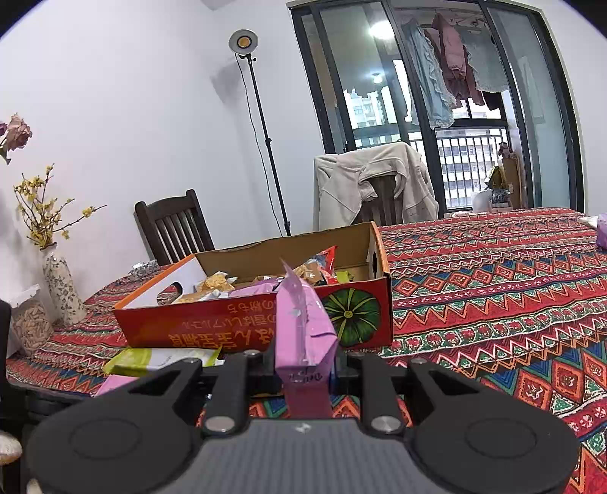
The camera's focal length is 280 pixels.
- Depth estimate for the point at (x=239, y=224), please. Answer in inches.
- Roughly 68.2 in
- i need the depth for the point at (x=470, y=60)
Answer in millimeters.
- Roughly 1813 mm
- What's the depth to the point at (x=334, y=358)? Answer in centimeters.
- Roughly 9.9 cm
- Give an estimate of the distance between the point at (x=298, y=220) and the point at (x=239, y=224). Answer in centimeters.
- Roughly 40.0 cm
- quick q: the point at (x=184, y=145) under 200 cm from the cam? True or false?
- True
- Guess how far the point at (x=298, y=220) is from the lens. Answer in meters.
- Roughly 1.881 m
